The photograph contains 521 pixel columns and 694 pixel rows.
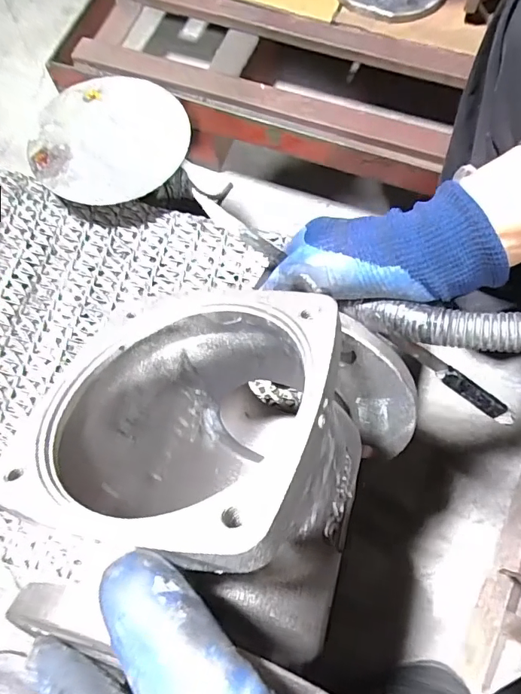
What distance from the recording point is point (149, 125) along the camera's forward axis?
49.5 cm

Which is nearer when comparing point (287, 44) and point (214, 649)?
point (214, 649)

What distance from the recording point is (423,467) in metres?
0.600

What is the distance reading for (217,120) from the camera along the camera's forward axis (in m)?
0.640

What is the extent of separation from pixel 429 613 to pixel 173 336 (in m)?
0.476

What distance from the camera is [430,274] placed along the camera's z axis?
0.254 metres

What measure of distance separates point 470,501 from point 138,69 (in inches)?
29.27

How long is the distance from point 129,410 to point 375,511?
0.400m

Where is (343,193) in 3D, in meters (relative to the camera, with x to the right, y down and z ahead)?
(0.134, -0.247, 0.757)

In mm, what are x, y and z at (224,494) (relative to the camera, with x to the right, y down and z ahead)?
(-14, 58, 184)

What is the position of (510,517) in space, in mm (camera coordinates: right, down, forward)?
(293, 200, 552)

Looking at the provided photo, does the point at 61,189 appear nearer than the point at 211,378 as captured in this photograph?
No

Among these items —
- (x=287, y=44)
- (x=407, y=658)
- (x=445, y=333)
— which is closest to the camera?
(x=445, y=333)

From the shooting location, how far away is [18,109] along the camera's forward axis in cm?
79.4

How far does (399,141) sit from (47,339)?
1.689ft

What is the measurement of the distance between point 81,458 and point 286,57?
0.731 m

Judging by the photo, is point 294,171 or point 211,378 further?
point 294,171

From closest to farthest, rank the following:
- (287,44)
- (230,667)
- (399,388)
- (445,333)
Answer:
(230,667)
(445,333)
(399,388)
(287,44)

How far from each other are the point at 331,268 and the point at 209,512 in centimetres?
14.8

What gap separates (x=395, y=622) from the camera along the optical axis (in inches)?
21.02

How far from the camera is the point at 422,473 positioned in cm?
59.8

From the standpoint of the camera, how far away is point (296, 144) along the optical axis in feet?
2.072

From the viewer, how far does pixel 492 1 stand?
691 mm
